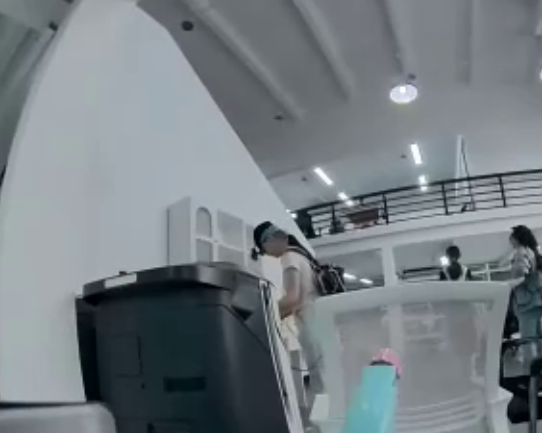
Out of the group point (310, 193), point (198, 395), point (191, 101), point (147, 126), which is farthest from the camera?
point (310, 193)

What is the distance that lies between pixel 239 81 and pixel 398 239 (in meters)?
4.47

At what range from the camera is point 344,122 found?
20.629 feet

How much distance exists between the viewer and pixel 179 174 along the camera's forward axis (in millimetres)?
2782

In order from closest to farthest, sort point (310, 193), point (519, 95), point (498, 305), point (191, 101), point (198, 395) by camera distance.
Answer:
point (498, 305)
point (198, 395)
point (191, 101)
point (519, 95)
point (310, 193)

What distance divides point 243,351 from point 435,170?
20.161ft

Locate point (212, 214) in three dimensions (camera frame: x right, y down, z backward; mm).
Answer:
(-506, -24, -2666)

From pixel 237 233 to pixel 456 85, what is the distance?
532.8 cm

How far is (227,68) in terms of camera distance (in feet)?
19.16

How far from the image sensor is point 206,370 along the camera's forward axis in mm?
728

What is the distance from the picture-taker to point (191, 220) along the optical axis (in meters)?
2.41

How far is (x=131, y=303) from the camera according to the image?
84.6cm

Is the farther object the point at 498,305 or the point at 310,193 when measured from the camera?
the point at 310,193

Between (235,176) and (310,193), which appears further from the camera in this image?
(310,193)

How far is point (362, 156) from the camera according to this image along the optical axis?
6.24 m

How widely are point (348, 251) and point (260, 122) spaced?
3.55 m

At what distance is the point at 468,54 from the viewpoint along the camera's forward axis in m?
4.54

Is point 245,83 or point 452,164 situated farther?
point 245,83

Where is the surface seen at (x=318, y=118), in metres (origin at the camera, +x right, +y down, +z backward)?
(0.944, -2.170, -6.559)

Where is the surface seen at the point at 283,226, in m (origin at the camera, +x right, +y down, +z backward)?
(0.169, 0.129, -4.177)

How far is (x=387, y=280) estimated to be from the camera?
17.968ft

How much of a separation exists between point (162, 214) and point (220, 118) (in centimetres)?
157.7

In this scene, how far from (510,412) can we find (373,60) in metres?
6.13
